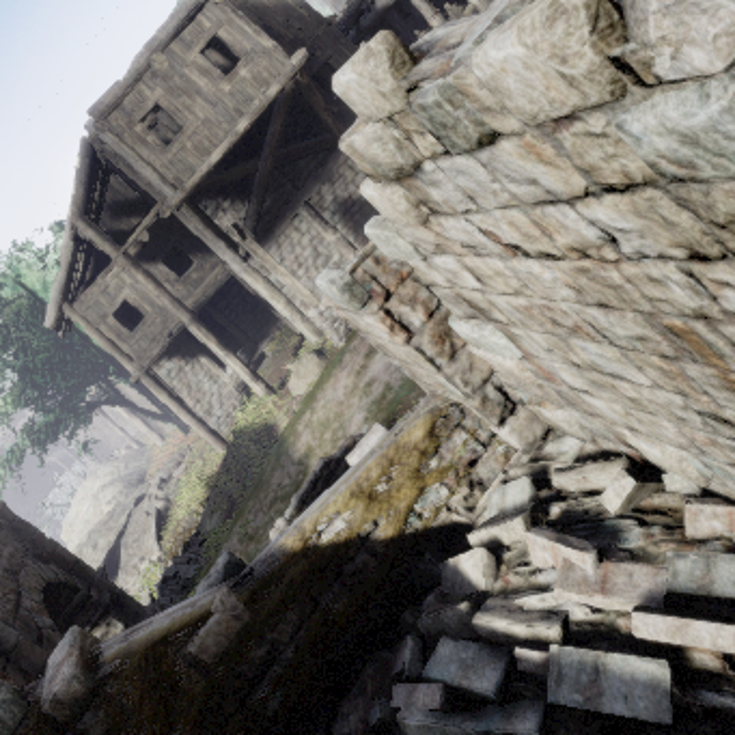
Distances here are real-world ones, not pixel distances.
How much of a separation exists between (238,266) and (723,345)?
1739 cm

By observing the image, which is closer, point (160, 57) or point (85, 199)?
point (160, 57)

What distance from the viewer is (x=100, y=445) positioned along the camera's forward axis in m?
69.4

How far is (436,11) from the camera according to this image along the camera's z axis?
1969 centimetres

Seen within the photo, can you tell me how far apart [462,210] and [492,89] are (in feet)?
4.48

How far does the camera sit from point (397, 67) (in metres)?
3.26

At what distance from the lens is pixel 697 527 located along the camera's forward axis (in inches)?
220

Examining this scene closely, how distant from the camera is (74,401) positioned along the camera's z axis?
30.9m

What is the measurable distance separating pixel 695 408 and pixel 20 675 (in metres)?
11.1

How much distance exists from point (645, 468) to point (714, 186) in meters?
4.27

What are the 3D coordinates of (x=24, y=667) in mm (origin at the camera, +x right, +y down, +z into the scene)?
(-5776, 4976, 11315)

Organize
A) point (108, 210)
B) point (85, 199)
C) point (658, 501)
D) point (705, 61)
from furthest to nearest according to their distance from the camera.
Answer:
point (108, 210)
point (85, 199)
point (658, 501)
point (705, 61)

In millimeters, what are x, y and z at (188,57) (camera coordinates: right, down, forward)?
(-4569, -7939, 16373)

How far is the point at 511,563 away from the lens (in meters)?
6.32

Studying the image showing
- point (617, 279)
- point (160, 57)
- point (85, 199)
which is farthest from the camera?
point (85, 199)

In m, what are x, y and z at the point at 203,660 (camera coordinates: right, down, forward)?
(-1.63, 2.79, 6.80)

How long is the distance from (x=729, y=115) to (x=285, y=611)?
20.0ft

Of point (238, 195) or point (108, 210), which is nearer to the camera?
point (238, 195)

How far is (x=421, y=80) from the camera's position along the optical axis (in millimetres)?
3138

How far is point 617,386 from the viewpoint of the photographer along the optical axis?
5091 mm

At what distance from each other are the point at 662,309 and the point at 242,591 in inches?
199

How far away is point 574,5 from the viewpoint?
2219 mm

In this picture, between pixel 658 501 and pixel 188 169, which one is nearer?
pixel 658 501
